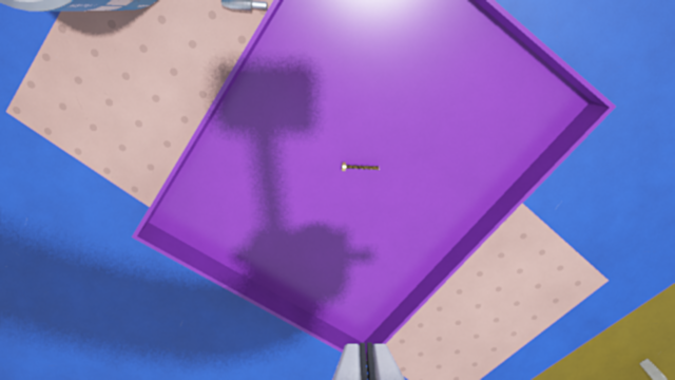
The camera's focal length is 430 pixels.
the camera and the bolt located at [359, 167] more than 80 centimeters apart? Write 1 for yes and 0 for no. 0
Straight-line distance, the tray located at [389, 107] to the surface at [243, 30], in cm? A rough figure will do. 12 centimeters
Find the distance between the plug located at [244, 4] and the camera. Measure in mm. 293 millimeters
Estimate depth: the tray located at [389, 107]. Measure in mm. 328 millimeters
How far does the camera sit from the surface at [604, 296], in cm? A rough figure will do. 41 centimeters
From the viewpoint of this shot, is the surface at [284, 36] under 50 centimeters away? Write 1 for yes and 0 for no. 1
